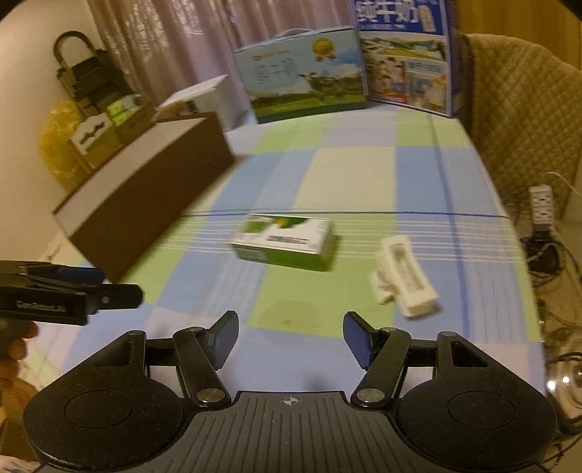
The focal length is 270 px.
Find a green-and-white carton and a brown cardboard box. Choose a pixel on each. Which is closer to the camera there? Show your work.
Green-and-white carton: at (286, 240), depth ≈ 29.8 cm
Brown cardboard box: at (124, 207), depth ≈ 34.9 cm
Depths: 29.8 < 34.9
Closer to the camera: green-and-white carton
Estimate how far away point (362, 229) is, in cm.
32.0
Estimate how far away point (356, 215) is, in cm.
33.8
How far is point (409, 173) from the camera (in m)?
0.365
